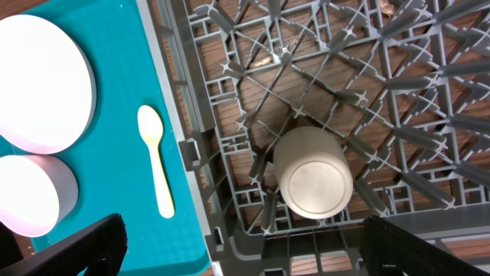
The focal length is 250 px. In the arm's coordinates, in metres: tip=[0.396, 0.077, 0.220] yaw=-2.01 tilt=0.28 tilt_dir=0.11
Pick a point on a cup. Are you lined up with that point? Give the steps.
Cup: pixel (313, 172)
Where the gripper would land: (269, 133)
Gap right in the picture ≈ 0.040 m
Gap up in the picture ≈ -0.011 m
Picture right, in the arm's axes = (cos(yaw), sin(yaw)) = (cos(-2.01), sin(-2.01)) = (-0.425, -0.905)
Picture up, in the arm's axes = (-sin(yaw), cos(yaw)) = (0.905, -0.425)
Move = gap right × picture right + gap up × picture up = 0.040 × (-0.425, -0.905) + (-0.011) × (0.905, -0.425) = (-0.027, -0.032) m
Target = tip + move = (0.396, 0.077) + (-0.027, -0.032) = (0.369, 0.045) m
Length of the move = √((-0.027)² + (-0.032)²) = 0.042 m
Lined up (within 0.02 m)? 0.042 ≥ 0.02, so no
